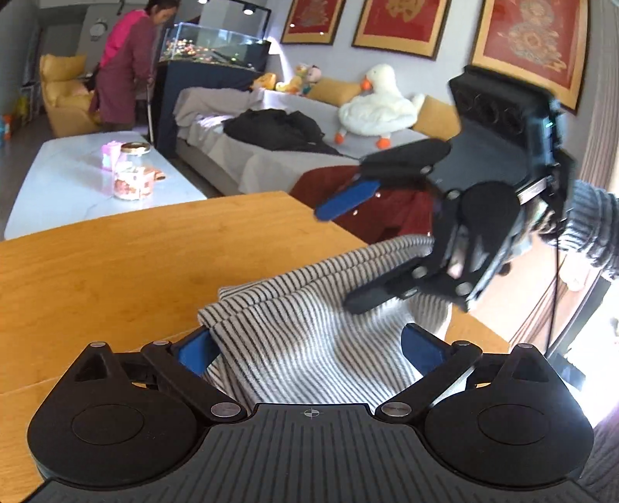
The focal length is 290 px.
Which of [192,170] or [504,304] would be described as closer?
[504,304]

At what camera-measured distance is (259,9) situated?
2148 mm

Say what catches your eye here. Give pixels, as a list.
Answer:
- garment (302, 333)
- grey ribbed sleeve (592, 231)

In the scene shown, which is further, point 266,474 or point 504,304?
point 504,304

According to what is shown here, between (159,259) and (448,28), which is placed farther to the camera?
(448,28)

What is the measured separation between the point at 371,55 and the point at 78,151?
73.43 inches

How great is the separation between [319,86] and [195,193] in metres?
1.565

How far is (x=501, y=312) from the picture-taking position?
712 mm

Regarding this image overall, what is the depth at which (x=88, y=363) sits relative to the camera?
0.069 m

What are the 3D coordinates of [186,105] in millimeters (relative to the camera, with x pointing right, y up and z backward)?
(-954, 1168, -1872)

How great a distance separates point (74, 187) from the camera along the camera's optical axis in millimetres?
641

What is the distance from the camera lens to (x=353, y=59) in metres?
1.748

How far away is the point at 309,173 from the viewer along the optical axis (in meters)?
1.091

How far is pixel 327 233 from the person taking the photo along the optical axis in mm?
497

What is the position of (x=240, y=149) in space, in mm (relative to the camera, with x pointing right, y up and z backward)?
(-362, 561, -1409)

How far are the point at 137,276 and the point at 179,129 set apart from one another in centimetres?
212.1

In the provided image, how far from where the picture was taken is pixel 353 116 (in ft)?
5.039

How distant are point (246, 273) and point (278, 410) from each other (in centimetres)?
29.3
